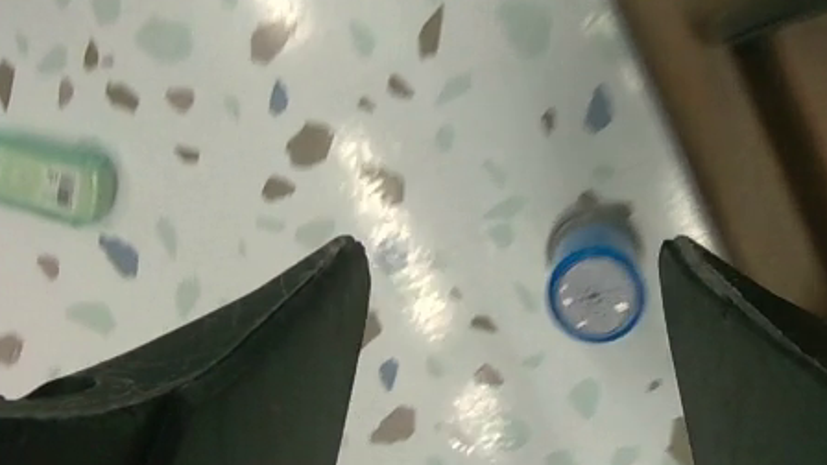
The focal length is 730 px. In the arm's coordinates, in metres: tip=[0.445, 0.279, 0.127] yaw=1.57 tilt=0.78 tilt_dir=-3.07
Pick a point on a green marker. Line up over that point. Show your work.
Green marker: at (43, 176)
Going straight down, the gripper lands at: (535, 180)
Offset right in the picture ≈ -0.179 m
Offset up in the picture ≈ 0.001 m
Picture right, in the arm's axes = (cos(yaw), sin(yaw)) = (cos(1.57), sin(1.57)) = (0.001, 1.000)
Picture up, in the arm's axes = (-sin(yaw), cos(yaw)) = (-1.000, 0.001)
Move = offset right · picture right + offset up · picture up = -0.179 · (0.001, 1.000) + 0.001 · (-1.000, 0.001) = (-0.001, -0.179) m
New position = tip + move = (0.445, 0.279) + (-0.001, -0.179) = (0.444, 0.100) m
Length of the move = √((-0.001)² + (-0.179)²) = 0.179 m
Lined up before the move (within 0.02 m)? 0.179 ≥ 0.02, so no
